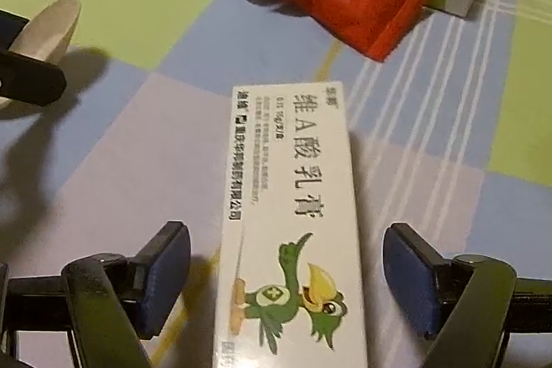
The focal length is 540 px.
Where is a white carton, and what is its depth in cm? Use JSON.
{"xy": [288, 310], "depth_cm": 11.8}
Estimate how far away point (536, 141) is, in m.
0.20
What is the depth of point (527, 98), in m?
0.21
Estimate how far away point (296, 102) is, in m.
0.16
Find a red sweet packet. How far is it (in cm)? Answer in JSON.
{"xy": [368, 1], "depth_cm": 23.5}
